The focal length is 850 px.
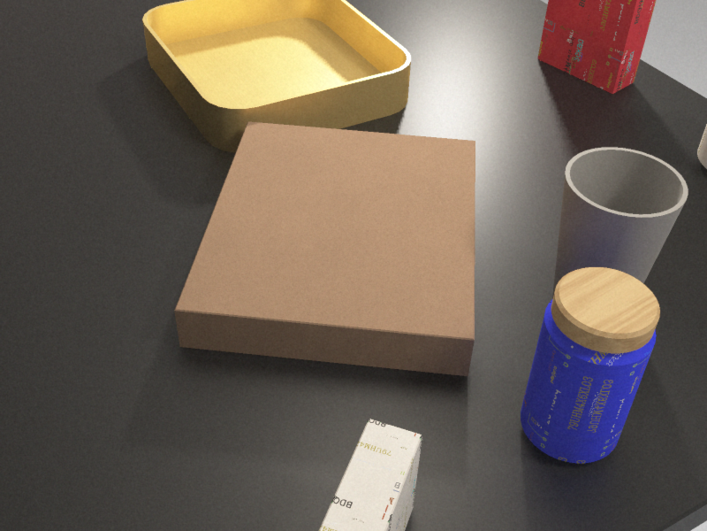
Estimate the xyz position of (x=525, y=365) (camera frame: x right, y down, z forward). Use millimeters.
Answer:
(116, 68, 571)

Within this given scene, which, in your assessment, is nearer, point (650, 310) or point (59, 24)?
point (650, 310)

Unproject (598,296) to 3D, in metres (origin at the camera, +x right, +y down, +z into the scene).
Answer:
(0.133, 0.017, 0.460)

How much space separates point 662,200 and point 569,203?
2.80 inches

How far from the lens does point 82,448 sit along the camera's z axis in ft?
1.676

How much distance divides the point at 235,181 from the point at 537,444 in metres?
0.305

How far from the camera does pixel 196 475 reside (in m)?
0.498

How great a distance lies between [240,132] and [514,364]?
1.061 feet

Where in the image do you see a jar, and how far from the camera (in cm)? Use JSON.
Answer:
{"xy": [589, 363], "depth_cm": 45.1}

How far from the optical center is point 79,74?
2.792ft

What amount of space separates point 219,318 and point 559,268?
0.773 feet

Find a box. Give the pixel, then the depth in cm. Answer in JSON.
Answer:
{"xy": [339, 251], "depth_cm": 60.0}

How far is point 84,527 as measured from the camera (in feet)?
1.546

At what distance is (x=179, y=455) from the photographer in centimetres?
50.9

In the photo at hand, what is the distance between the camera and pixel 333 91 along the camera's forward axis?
0.759 m

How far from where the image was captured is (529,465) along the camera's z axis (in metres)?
0.511

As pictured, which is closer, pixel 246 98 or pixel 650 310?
pixel 650 310

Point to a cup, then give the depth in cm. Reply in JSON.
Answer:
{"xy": [611, 229], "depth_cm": 52.9}

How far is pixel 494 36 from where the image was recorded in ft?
3.086

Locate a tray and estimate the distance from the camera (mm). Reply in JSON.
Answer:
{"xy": [275, 65], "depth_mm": 871}

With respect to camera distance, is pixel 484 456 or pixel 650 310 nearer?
pixel 650 310
